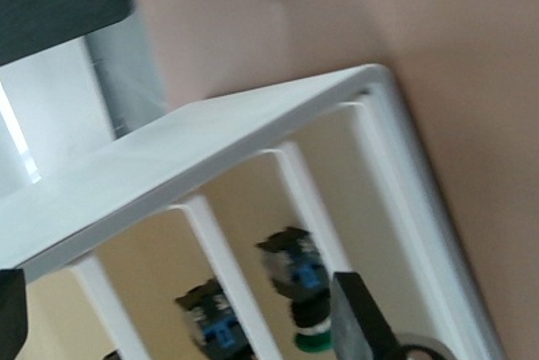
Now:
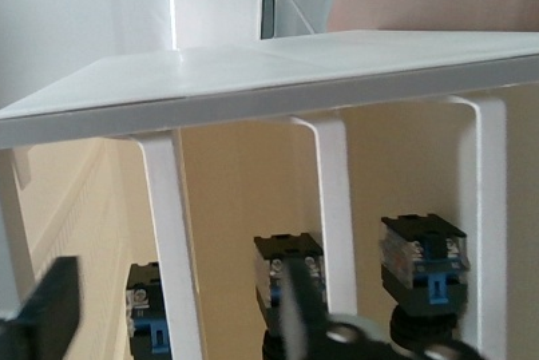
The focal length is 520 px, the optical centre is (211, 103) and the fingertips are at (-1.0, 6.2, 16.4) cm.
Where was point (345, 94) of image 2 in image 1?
[196, 177]
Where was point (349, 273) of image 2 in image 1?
[248, 293]
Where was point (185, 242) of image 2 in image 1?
[130, 324]
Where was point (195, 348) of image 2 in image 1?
out of view
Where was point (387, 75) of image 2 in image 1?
[216, 155]
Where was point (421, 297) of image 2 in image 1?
[302, 287]
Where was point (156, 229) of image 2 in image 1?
[107, 323]
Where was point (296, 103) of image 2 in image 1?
[166, 197]
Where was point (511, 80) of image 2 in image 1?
[291, 128]
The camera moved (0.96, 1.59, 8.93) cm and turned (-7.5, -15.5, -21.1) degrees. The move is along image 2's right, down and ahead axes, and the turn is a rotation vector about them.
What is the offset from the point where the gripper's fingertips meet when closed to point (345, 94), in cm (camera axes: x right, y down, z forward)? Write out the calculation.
Match in image 1: (196, 177)
Lens distortion: small
With the camera's turn undone = (196, 177) rotated by (7.5, 15.5, 21.1) degrees = (322, 126)
Disparity in y = 126 − 94 = 32 px
Pixels from centre = 126 − 103 = 23 px
Depth = (focal length × move down − pixels from centre × move ahead) / disparity = (520 × 1.59 − 23 × 8.93) / 32 = (826.8 − 205.39) / 32 = 621.41 / 32 = 19.4 cm
Right of the camera = (x − centre x) × depth / focal length = (345 − 211) × 19.4 / 520 = 5.0 cm
Down from the camera = (y − centre y) × depth / focal length = (94 − 103) × 19.4 / 520 = -0.3 cm
From the fingertips = (right, down, depth) − fingertips = (5.0, -0.3, 19.4) − (-1.0, 6.2, 16.4) = (6.0, -6.5, 3.0) cm
Between the fingers? no
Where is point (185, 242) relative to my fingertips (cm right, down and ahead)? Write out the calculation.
Match in image 1: (130, 324)
Lens distortion: small
With the camera's turn undone = (130, 324) rotated by (7.5, 15.5, 21.1) degrees = (211, 229)
Disparity in x = 211 − 185 = 26 px
Pixels from centre = 211 − 211 = 0 px
Depth = (focal length × move right − pixels from centre × move ahead) / disparity = (520 × 0.96 − 0 × 8.93) / 26 = (499.2 − 0) / 26 = 499.2 / 26 = 19.2 cm
Right of the camera = (x − centre x) × depth / focal length = (185 − 211) × 19.2 / 520 = -1.0 cm
Down from the camera = (y − centre y) × depth / focal length = (242 − 103) × 19.2 / 520 = 5.1 cm
From the fingertips = (right, down, depth) − fingertips = (-1.0, 5.1, 19.2) − (-1.0, 6.2, 16.4) = (0.0, -1.1, 2.8) cm
Between the fingers? no
